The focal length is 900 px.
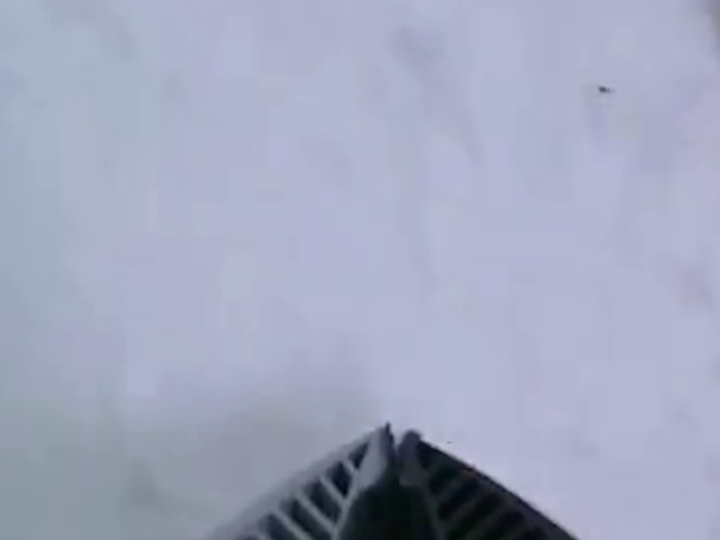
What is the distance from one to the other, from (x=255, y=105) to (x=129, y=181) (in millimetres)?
23

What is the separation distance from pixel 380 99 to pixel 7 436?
7.7 centimetres

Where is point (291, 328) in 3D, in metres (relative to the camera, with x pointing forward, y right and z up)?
(0.140, -0.010, -0.009)

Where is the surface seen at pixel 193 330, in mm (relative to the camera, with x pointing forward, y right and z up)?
(142, -25, -9)

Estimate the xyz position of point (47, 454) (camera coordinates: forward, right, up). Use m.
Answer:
(0.142, -0.047, -0.028)

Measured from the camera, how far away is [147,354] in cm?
14.2

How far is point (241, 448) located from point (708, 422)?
70 mm

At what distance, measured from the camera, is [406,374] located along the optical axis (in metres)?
0.136

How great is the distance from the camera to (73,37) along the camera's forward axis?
0.500 feet

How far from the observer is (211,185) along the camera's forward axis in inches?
5.71

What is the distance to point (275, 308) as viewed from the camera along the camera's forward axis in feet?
0.461

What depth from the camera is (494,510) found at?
107 millimetres

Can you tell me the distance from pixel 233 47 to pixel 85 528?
3.05 inches

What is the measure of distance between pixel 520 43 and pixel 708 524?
7.8cm

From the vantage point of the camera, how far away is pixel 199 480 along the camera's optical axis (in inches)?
5.42

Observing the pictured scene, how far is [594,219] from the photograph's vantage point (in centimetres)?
13.6

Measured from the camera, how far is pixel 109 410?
141mm

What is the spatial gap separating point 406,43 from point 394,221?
0.029 metres
